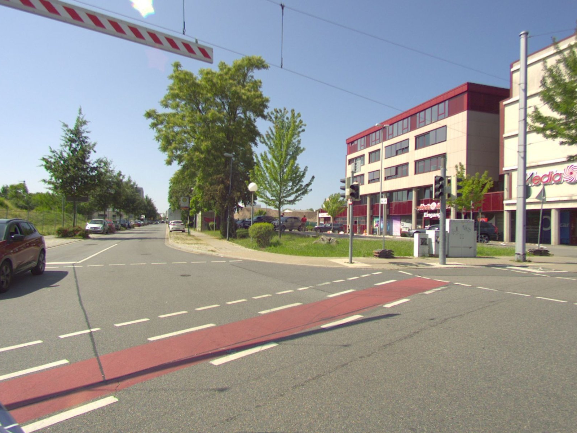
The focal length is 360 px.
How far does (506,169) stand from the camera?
1560 inches

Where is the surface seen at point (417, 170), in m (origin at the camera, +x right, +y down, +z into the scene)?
(18.46, -6.34, 52.82)

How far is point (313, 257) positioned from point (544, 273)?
7868 millimetres

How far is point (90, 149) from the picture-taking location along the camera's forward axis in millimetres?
29996

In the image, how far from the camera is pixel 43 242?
10342 mm

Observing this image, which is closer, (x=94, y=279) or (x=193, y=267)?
(x=94, y=279)

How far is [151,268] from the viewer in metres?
11.8

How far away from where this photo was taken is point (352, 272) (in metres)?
11.2

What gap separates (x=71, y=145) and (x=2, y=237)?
23428 millimetres

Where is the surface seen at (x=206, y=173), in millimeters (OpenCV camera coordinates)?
(-5982, -3079, 25891)

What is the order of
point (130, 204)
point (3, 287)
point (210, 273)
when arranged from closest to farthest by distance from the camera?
point (3, 287) < point (210, 273) < point (130, 204)

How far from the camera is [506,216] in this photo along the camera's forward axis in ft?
130

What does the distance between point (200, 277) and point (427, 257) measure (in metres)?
9.98

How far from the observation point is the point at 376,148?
62951 mm

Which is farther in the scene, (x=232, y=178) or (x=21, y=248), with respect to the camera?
(x=232, y=178)

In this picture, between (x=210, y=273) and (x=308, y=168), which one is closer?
(x=210, y=273)

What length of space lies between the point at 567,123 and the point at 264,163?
47.9ft

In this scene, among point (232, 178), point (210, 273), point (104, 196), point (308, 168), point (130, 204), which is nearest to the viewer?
point (210, 273)

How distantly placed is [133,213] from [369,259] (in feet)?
209

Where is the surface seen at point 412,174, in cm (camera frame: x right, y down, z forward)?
(1806, -590, 5376)

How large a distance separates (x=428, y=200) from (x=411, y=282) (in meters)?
46.1

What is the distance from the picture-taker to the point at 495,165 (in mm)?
46040

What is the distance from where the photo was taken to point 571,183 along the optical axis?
33.7m
